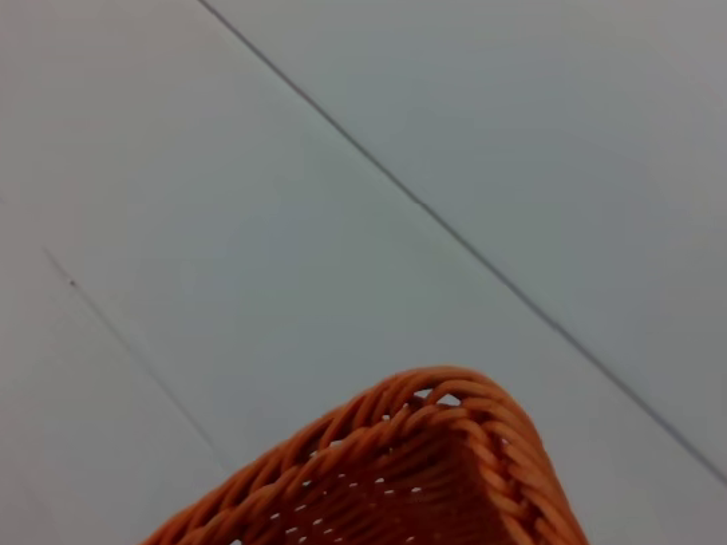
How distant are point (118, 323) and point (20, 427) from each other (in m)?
0.101

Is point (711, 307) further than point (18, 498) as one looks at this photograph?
No

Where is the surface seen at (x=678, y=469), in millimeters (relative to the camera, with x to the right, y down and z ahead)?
(154, 96, 395)

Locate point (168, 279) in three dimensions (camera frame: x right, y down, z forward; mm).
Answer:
(-124, 4, 523)

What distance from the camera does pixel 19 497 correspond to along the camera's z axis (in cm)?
54.8

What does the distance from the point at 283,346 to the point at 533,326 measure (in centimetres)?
15.1

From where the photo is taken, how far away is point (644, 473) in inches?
15.75

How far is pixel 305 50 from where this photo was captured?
49.9 centimetres

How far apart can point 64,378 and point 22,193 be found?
134 mm

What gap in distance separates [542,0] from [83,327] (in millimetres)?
353

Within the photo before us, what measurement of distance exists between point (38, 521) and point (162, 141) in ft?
0.854

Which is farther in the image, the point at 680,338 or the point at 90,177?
the point at 90,177

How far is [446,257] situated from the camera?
45.2 cm

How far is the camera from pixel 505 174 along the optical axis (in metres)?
0.444

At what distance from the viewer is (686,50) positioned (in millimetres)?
415

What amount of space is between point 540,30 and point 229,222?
0.218 meters

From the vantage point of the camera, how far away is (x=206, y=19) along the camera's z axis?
0.534m

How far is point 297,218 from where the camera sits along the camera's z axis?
0.491 metres

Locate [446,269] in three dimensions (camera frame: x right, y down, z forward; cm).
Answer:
(4.6, -0.1, 45.1)

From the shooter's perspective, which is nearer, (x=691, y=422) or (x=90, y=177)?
(x=691, y=422)

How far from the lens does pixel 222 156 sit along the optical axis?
51.7cm
